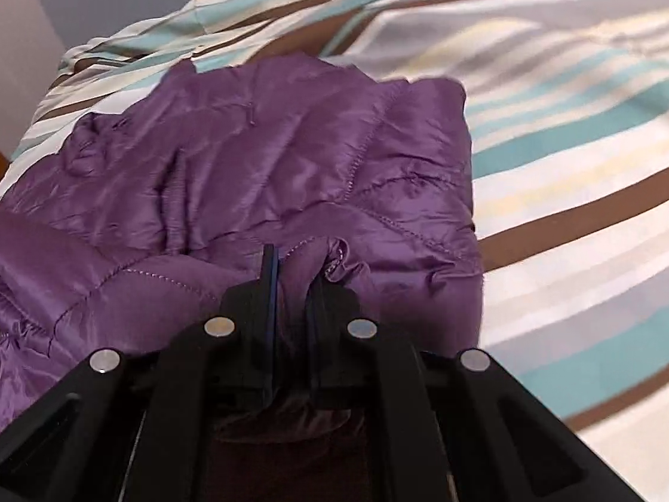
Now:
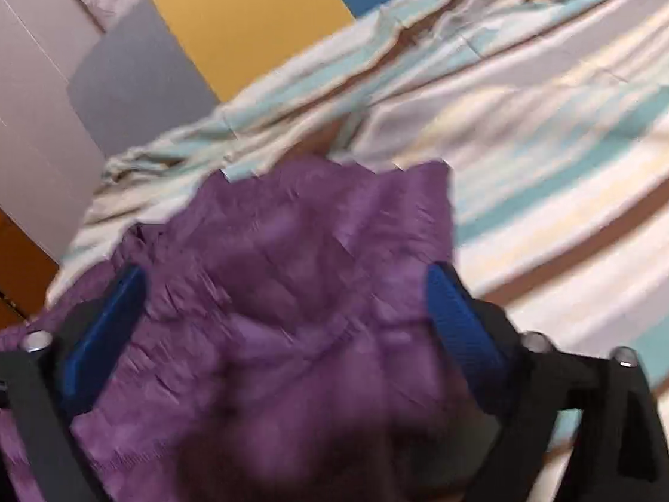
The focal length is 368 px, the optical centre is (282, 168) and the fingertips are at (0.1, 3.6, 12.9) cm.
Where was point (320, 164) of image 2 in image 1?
[309, 62]
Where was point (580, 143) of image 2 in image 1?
[602, 101]
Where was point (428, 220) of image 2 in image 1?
[446, 142]
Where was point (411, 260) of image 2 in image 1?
[425, 186]
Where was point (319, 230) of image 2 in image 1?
[305, 134]
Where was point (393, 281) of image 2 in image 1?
[403, 210]
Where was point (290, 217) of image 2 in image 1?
[270, 116]
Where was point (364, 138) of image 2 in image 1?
[361, 43]
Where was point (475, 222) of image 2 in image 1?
[487, 155]
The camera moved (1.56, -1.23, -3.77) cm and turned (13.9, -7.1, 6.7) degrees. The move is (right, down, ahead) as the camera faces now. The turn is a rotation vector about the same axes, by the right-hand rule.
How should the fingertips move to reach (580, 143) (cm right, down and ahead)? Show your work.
In image 1: (602, 101)
Lens distortion: too large to triangulate
Estimated depth ≈ 17.3 cm
Right of the camera ≈ 18.5 cm
Down from the camera ≈ -1.5 cm
Offset = (right, down, depth) - fingertips = (18.5, -1.5, 17.3) - (0.1, 3.6, 12.9) = (18.4, -5.1, 4.4) cm
Would the fingertips close on that exact spot? no
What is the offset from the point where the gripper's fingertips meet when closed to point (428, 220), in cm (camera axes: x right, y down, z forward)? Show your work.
In image 1: (446, 142)
Lens distortion: small
Corrected for the turn = (446, 142) rotated by (-13.9, 7.1, -6.7) degrees = (506, 210)
Parallax in x = 506 - 428 = 78 px
Pixels from centre = 506 - 282 = 224 px
Depth = (focal length * move right - pixels from centre * move ahead) / parallax = (368 * 1.56 - 224 * (-3.77)) / 78 = (574.08 - (-844.48)) / 78 = 1418.56 / 78 = 18.2 cm
Right of the camera ≈ 7.7 cm
Down from the camera ≈ 2.8 cm
Offset = (right, down, depth) - fingertips = (7.7, 2.8, 18.2) - (0.1, 3.6, 12.9) = (7.6, -0.8, 5.3) cm
Would the fingertips close on that exact spot? no
